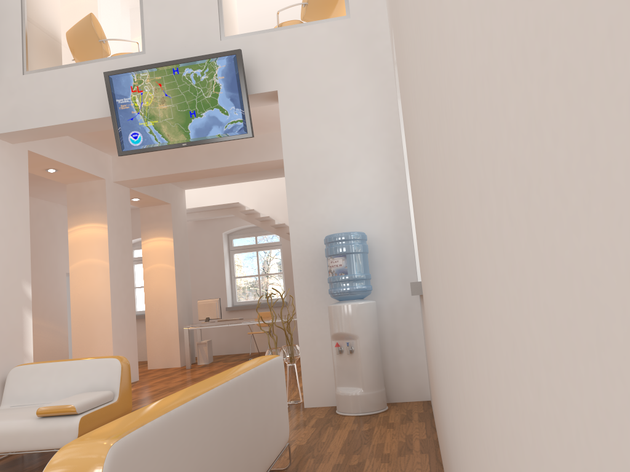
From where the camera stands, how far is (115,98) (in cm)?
534

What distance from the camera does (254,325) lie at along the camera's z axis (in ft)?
38.1

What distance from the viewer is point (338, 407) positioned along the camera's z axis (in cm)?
449

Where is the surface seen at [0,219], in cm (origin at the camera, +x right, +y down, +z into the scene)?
(-335, -18, 581)

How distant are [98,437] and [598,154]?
4.48 feet

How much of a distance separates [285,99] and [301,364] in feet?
8.21

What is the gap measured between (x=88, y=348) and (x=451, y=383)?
751 centimetres

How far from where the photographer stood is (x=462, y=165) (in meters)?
0.58

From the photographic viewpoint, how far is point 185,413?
1.67m

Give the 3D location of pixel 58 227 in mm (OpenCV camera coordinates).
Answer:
(-5191, -168, 11026)

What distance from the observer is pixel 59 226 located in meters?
11.1

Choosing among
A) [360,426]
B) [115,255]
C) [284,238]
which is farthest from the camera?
[284,238]

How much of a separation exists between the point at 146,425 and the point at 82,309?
7045 millimetres

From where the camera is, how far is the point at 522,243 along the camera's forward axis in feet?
1.08

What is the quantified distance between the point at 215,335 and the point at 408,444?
880 cm

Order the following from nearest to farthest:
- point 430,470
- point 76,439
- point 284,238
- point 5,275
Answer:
point 76,439 < point 430,470 < point 5,275 < point 284,238

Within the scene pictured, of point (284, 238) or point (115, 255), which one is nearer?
point (115, 255)

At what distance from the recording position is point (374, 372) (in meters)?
4.44

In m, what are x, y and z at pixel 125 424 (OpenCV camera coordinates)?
(-0.49, 0.49, 1.41)

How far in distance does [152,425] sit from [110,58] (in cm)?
507

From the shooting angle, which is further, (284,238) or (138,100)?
(284,238)

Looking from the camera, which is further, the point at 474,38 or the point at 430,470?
the point at 430,470

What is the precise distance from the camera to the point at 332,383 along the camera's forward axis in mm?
4885
